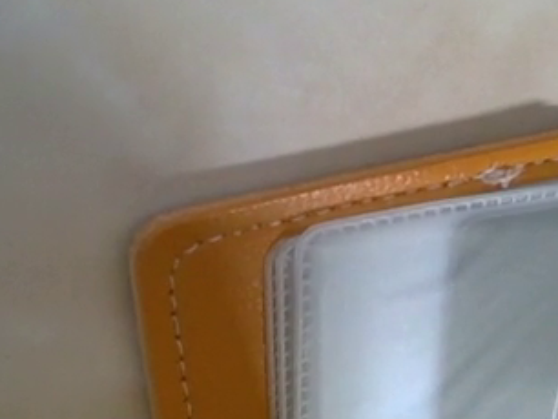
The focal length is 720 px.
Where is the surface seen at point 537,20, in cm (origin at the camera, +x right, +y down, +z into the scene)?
(3.2, -2.3, 8.9)

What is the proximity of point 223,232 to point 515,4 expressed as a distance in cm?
4.5

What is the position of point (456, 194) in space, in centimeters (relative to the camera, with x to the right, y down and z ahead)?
(2.1, -0.2, 8.6)

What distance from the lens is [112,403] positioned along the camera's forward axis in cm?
8.3

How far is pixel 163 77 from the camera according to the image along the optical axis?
72mm

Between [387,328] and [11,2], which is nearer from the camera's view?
[11,2]

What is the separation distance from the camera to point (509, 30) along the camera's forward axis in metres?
0.088

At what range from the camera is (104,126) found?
7.1 cm

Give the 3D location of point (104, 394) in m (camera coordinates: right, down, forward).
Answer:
(-0.020, 0.021, 0.082)

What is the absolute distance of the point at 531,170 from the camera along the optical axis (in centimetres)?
9.0

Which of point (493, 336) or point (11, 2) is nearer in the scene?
point (11, 2)

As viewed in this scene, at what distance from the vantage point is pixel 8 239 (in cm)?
7.1

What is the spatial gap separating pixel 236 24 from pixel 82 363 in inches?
1.59

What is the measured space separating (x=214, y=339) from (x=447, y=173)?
3.3cm

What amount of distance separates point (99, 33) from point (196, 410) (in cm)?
4.3

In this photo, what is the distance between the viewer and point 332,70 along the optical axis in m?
0.079

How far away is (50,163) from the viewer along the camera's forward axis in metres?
0.070

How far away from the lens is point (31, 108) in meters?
0.067

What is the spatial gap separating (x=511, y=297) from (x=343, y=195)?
29 millimetres
